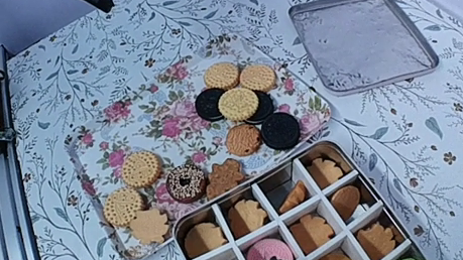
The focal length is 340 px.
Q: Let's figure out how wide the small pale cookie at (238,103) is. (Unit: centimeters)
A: I'd estimate 5 centimeters.
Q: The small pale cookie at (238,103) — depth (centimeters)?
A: Looks like 41 centimeters.
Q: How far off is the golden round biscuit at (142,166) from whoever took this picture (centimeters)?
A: The camera is 40 centimeters from the golden round biscuit at (142,166).
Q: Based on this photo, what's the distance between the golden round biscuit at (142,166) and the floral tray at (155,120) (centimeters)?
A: Best guess: 7 centimeters.
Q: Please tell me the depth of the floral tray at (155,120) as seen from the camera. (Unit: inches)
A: I'd say 18 inches.
